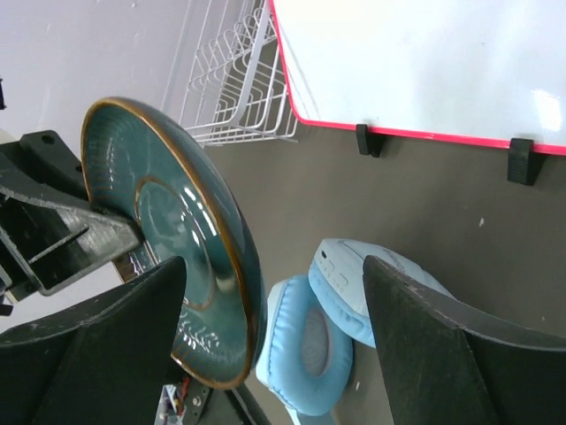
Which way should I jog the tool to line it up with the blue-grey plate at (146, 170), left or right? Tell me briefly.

Confirmed: left.

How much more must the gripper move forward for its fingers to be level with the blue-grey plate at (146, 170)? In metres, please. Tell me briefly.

Estimated 0.042 metres.

